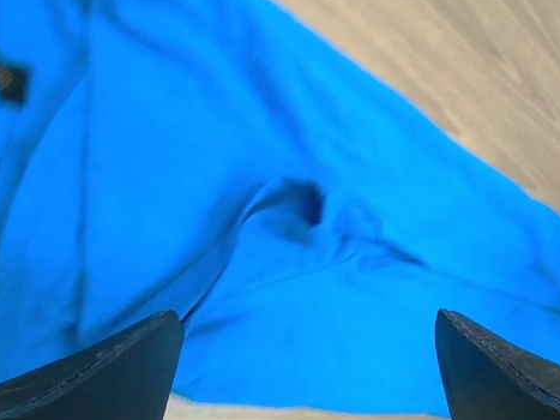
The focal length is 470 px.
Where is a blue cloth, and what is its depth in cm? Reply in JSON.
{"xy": [198, 163], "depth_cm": 24.2}
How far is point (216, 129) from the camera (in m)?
0.244
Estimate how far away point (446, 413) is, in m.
0.413
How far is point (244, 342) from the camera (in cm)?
27.6
